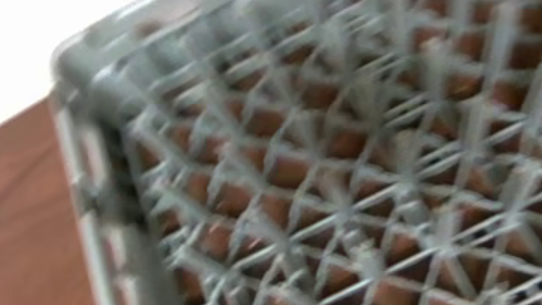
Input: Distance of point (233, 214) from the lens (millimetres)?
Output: 410
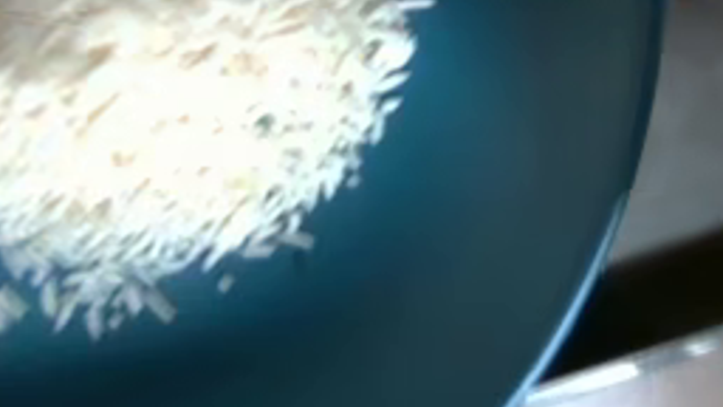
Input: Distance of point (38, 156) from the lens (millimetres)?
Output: 162
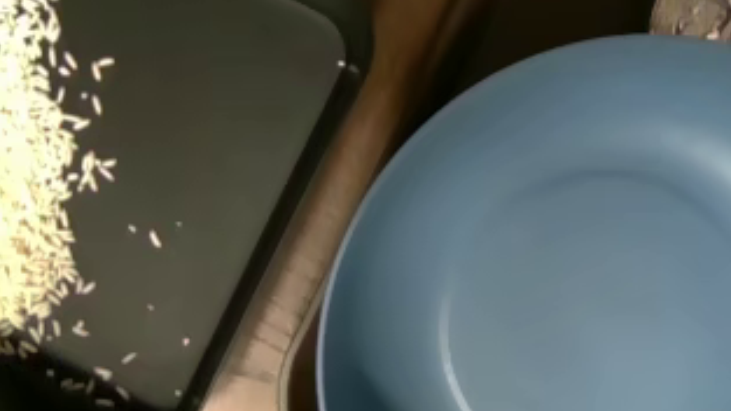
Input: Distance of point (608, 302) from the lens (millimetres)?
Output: 278
